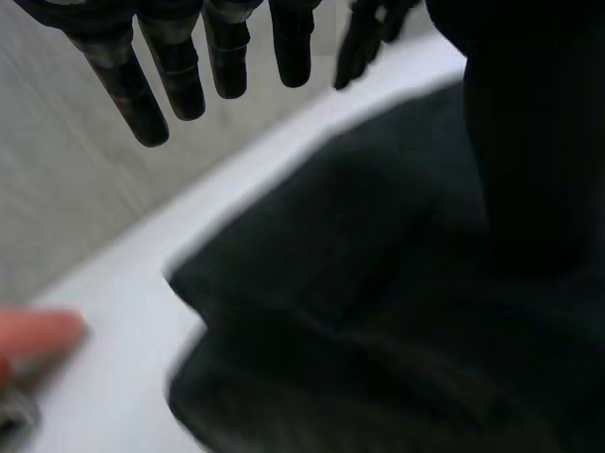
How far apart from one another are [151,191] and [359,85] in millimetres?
410

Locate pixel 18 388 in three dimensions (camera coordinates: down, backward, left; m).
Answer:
(0.127, -0.303, 0.224)

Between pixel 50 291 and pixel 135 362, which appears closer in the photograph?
pixel 135 362

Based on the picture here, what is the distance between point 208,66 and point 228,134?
11.4 cm

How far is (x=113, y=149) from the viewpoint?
1.948 ft

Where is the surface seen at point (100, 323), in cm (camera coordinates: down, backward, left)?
(9.2, -36.5, 19.0)

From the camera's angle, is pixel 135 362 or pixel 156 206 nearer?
pixel 135 362

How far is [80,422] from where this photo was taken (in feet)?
0.821

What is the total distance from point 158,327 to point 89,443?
0.305 feet

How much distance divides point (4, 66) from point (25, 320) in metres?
0.390

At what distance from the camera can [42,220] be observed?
0.554 metres

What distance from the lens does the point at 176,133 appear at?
641 millimetres

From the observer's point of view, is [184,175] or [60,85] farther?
[184,175]

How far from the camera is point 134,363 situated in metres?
0.281

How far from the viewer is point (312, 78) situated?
30.55 inches

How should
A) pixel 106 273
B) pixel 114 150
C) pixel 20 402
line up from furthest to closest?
pixel 114 150 > pixel 106 273 > pixel 20 402

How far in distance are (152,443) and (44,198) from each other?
473 mm

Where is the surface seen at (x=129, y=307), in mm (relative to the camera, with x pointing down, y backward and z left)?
(77, -365, 163)

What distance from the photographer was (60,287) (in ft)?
1.789

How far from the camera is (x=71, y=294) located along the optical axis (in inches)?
19.24

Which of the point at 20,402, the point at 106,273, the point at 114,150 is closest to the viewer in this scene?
the point at 20,402

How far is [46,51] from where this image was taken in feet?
1.746

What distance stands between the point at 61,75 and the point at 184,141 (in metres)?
0.189
